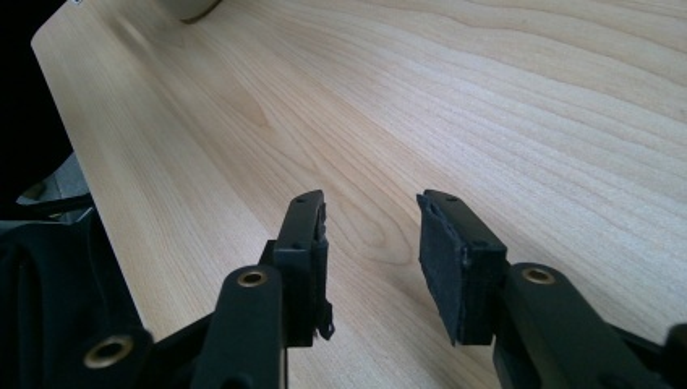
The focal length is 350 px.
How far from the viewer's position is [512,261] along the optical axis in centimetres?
12.9

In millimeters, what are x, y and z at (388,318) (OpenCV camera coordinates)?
(18, 49, 138)

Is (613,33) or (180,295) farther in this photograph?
(180,295)

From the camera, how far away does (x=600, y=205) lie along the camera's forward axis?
0.412 ft

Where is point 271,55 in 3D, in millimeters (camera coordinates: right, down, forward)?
(-48, -93, 235)

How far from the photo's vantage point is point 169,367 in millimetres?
60

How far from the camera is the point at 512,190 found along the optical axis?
0.457ft

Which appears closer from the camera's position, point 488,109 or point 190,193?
point 488,109

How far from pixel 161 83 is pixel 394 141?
0.692 feet

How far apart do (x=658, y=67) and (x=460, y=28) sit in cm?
8.5

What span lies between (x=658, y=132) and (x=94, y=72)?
42.1 cm

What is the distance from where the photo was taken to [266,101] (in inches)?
8.59

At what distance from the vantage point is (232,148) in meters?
0.213

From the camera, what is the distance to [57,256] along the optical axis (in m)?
0.265

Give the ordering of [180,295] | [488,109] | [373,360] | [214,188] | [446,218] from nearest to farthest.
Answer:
[446,218] < [373,360] < [488,109] < [180,295] < [214,188]

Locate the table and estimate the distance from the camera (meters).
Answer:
[501,104], 0.156 meters

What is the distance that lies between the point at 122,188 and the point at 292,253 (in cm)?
22.1

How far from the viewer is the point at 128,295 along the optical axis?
0.232 m
